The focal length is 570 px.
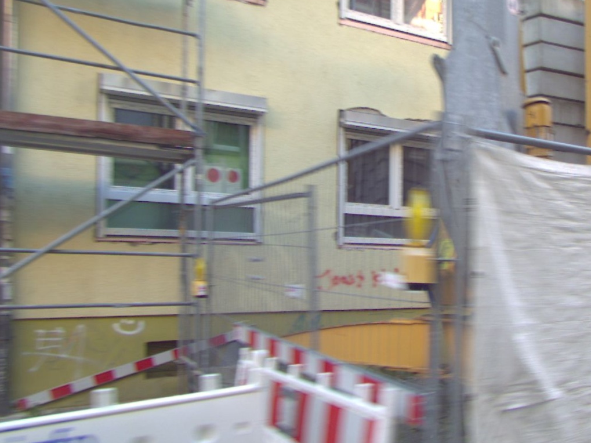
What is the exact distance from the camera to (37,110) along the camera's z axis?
506 cm

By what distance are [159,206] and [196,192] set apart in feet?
2.93

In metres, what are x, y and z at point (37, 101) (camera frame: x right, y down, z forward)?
(-2.49, -1.12, 6.00)

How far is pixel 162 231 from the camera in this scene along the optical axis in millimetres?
6416

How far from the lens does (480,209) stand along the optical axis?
1.97m

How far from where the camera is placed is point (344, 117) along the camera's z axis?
7187mm

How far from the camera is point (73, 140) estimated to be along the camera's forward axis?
5847mm

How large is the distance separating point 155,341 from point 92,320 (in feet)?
2.25

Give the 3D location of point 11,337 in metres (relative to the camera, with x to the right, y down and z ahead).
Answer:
(-2.71, 1.08, 5.83)

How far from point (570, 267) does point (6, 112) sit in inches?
180

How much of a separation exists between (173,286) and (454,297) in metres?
4.79

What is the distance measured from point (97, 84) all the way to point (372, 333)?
373cm

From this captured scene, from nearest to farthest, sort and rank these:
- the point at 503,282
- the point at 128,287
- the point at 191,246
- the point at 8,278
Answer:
the point at 503,282 → the point at 191,246 → the point at 8,278 → the point at 128,287

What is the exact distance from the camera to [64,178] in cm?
606

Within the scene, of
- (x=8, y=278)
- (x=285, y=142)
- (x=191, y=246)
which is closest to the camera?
(x=191, y=246)

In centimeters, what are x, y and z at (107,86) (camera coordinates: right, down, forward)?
(-193, -133, 628)

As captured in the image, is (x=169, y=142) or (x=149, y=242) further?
(x=149, y=242)

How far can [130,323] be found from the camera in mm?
6216

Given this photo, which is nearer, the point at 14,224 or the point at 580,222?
the point at 580,222

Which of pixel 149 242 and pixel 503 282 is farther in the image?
pixel 149 242

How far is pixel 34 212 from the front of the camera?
5.96 meters

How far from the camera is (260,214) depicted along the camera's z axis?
6.83m

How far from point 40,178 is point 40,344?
1561 mm
